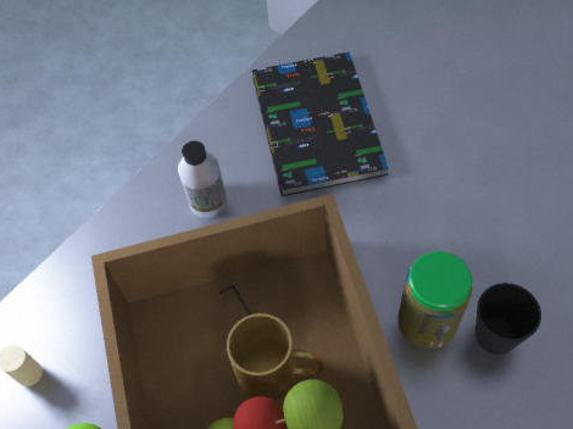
In this picture, how far from the camera is the book at (318, 124)?
(A) 12.5 inches (B) 75.9 inches (C) 22.8 inches (D) 41.6 inches
-> D
Estimate how far from the lens the bottle at (201, 180) is.
(A) 36.6 inches (B) 25.3 inches (C) 17.5 inches (D) 12.1 inches
-> A
Roughly how far is the cylinder at (20, 365) from the spot at (404, 329) in the actual scene?
(A) 10.1 inches (B) 33.6 inches (C) 18.4 inches (D) 5.5 inches
-> C
How far is the cup at (506, 317) from me, looking through this camera?
(A) 34.9 inches (B) 49.7 inches
-> A
Can you tell if the cylinder at (20, 365) is more than 10 inches away from the camera?
(A) Yes (B) No
-> A
Estimate depth: the spot at (189, 184).
(A) 19.2 inches (B) 10.0 inches (C) 36.8 inches
-> C
